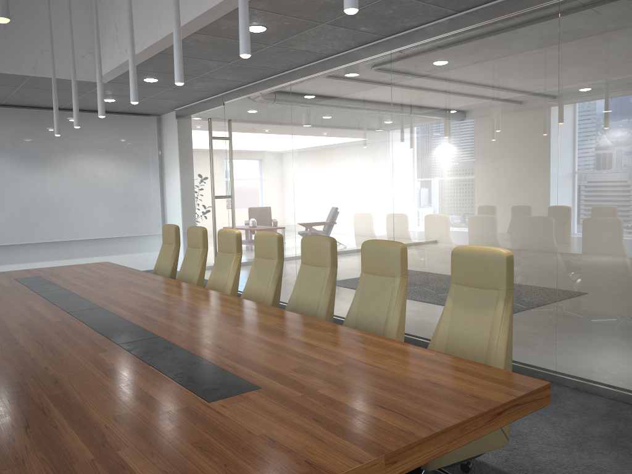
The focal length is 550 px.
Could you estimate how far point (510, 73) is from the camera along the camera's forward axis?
199 inches

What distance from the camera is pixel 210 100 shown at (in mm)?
9755

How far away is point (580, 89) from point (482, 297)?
2285 millimetres

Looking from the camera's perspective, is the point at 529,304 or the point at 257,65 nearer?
the point at 529,304

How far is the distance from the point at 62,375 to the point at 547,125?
13.9ft

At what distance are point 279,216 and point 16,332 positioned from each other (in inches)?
195

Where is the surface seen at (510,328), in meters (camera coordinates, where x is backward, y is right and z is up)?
(-3.29, 1.17, -0.55)

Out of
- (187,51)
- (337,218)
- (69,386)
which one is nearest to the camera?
(69,386)

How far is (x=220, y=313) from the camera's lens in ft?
13.3

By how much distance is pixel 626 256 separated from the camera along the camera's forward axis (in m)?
4.37

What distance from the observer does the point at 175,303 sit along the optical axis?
177 inches

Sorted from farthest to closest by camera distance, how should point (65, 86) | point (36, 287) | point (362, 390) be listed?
point (65, 86) > point (36, 287) > point (362, 390)

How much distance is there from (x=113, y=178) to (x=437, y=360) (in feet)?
31.7

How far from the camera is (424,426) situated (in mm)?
2041

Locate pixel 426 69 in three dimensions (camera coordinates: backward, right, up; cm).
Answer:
(-584, 118, 179)

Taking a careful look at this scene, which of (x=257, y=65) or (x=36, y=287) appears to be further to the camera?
(x=257, y=65)

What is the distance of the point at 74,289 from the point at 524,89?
4646mm

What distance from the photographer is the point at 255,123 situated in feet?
28.3

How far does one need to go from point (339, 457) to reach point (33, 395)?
1502 millimetres

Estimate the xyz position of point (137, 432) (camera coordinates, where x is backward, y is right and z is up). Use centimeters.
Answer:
(-205, -67, -73)

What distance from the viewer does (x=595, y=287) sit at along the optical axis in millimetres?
4584

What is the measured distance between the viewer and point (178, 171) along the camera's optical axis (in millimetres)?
11205

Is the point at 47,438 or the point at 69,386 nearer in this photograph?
the point at 47,438
